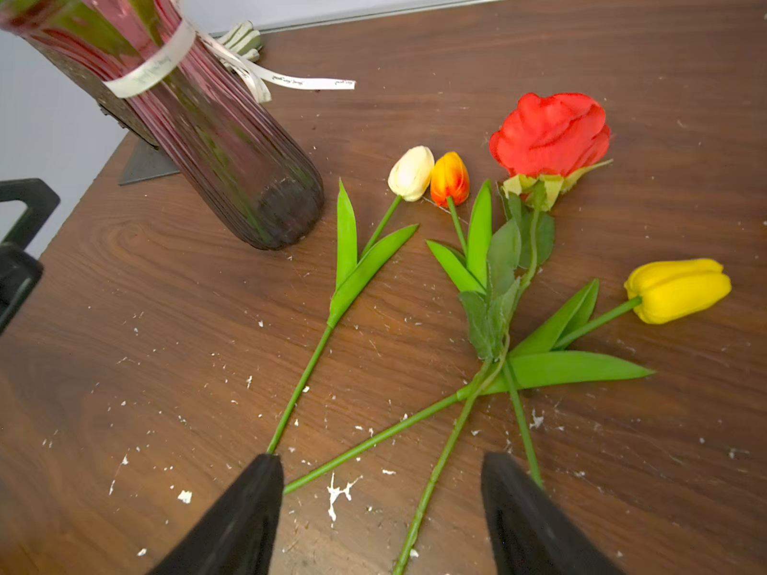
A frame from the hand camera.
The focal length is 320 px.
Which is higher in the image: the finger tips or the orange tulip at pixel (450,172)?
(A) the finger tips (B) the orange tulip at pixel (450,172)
B
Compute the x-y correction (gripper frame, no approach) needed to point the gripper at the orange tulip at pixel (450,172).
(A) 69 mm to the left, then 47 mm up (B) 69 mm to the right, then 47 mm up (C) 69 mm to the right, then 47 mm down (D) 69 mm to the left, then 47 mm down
B
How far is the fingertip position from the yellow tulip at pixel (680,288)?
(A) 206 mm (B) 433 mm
A
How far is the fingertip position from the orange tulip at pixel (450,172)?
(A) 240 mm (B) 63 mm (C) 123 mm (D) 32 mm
A
